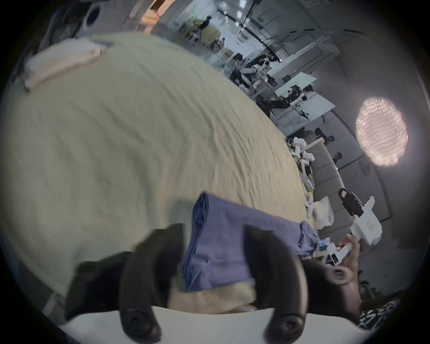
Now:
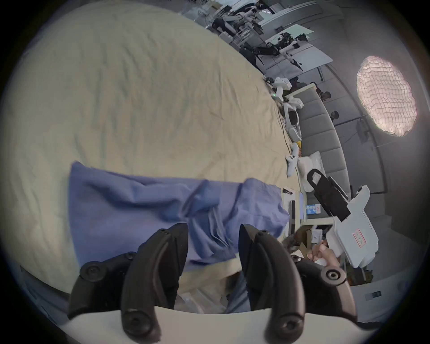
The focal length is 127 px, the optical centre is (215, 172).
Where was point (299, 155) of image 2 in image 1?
[313, 201]
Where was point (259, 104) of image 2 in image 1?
[289, 166]
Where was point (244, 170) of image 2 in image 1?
[292, 216]
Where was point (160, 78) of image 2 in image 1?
[257, 158]
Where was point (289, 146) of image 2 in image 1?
[306, 195]
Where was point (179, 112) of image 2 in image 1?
[269, 183]
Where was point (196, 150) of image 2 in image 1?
[278, 206]
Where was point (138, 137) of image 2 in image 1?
[263, 199]
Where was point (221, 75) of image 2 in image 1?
[272, 148]
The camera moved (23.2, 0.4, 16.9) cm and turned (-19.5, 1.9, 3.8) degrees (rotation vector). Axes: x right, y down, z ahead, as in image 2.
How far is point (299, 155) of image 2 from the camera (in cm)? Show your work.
Same point in image 1: (313, 201)
Lens distortion: too large to triangulate
Depth by eye ≈ 81.8 cm
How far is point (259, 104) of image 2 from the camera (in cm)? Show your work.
Same point in image 1: (289, 166)
Lens distortion: too large to triangulate
Depth by eye ≈ 50.8 cm
